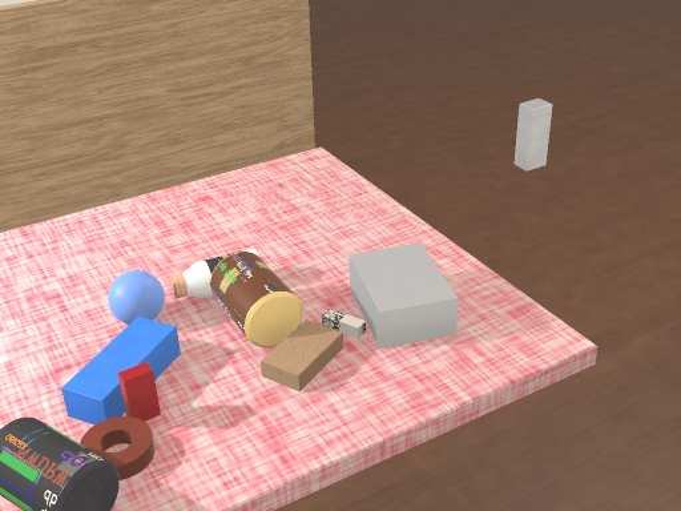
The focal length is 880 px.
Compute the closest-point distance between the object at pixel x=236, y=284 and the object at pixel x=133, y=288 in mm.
56 mm

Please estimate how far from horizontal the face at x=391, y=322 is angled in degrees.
90°

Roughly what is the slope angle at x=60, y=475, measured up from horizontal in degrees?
21°

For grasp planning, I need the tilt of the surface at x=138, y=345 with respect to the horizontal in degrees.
0°

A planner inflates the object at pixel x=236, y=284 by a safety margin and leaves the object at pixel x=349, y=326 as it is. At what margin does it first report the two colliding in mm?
30 mm

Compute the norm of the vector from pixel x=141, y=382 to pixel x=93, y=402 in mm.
54 mm

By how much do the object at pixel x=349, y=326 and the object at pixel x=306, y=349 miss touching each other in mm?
23 mm

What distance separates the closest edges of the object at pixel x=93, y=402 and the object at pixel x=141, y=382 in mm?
6 mm

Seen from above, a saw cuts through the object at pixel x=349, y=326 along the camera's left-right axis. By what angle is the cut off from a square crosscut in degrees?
58°

